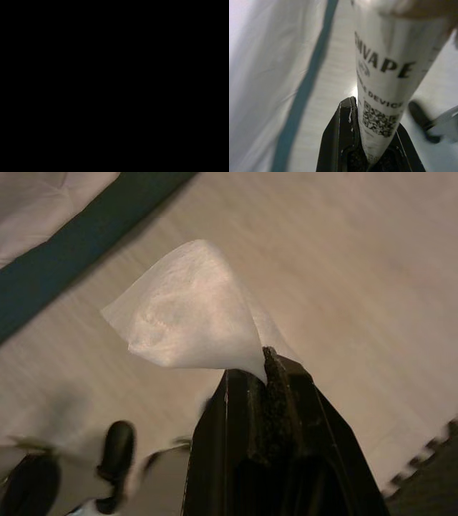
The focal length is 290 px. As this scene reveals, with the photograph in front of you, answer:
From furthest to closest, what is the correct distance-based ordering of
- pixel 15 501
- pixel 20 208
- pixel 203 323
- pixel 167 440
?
pixel 167 440 → pixel 20 208 → pixel 15 501 → pixel 203 323

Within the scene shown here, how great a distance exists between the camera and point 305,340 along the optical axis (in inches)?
26.65

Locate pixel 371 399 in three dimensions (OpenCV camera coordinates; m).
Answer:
(0.325, 0.130, 0.647)

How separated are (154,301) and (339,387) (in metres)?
0.632

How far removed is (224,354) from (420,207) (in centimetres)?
101.6

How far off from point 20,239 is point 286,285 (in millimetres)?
554

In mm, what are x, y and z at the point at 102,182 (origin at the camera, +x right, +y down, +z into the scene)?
(-235, -299, 548)

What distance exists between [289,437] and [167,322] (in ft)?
0.168

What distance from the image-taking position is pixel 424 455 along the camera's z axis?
62.7 centimetres

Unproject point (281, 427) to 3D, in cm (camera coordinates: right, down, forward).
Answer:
(1.2, 1.9, 6.3)

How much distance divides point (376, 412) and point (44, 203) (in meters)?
0.778

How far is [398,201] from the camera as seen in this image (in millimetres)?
830

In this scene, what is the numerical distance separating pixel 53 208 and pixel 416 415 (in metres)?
0.847

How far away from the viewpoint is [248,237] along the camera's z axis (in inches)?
29.26

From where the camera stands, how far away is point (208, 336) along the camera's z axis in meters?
0.082

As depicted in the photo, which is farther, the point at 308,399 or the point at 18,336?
the point at 18,336

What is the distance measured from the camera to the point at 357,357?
66.3 cm

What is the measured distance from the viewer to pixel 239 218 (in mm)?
760

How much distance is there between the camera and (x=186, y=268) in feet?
0.350

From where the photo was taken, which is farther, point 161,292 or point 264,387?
point 161,292

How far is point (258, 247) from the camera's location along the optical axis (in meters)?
0.735

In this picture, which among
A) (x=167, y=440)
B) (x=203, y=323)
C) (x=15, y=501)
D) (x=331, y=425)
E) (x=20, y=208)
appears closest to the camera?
(x=331, y=425)

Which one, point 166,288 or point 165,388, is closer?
point 166,288
